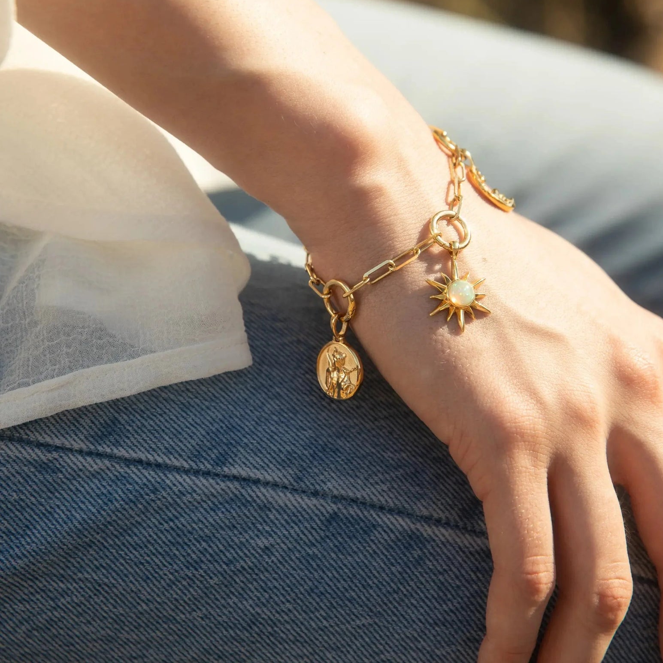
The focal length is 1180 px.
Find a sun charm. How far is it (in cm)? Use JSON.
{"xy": [458, 295], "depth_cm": 34.0}
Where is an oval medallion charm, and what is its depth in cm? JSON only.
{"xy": [339, 370], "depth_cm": 35.3}
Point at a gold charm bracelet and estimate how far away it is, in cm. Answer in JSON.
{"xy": [449, 291], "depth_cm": 34.1}
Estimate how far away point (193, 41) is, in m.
0.329
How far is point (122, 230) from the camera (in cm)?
34.3
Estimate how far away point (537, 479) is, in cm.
32.9
